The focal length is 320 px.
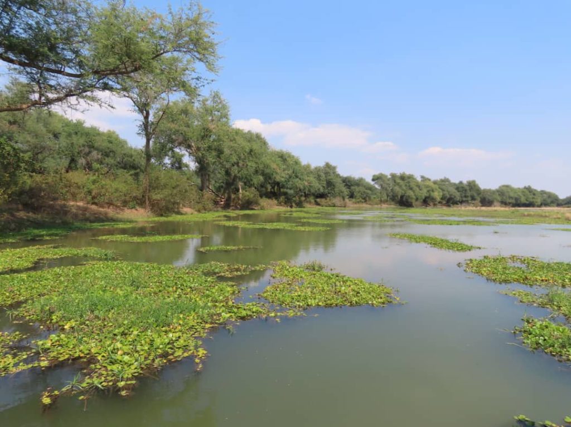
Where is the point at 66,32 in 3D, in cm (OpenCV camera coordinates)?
(-1075, -888, 1567)

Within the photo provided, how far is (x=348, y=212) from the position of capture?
181 feet

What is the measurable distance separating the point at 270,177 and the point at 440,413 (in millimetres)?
50825

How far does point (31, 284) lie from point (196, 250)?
6882 mm

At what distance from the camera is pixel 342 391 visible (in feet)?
13.8

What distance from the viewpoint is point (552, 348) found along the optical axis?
5.31 m

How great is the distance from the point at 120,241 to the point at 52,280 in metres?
8.01

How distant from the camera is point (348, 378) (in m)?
4.52

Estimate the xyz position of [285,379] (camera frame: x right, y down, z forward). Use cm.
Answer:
(0, 232, 445)

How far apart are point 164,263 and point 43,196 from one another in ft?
52.8

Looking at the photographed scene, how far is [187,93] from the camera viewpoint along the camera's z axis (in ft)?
70.4

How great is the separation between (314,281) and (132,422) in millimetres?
5977

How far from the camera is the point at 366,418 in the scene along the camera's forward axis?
3740 millimetres

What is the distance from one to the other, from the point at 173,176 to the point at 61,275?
24777 millimetres

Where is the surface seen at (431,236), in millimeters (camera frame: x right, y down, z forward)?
(9455, 1477, 20656)

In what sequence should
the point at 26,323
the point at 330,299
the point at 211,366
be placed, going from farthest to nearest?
the point at 330,299 > the point at 26,323 > the point at 211,366

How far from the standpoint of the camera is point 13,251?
463 inches

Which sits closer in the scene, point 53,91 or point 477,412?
point 477,412

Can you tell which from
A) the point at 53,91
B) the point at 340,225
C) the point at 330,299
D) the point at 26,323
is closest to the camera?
the point at 26,323

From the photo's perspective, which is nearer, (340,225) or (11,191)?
(11,191)

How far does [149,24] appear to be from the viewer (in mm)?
17078

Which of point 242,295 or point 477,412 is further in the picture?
point 242,295

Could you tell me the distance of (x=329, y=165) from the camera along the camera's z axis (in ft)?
245
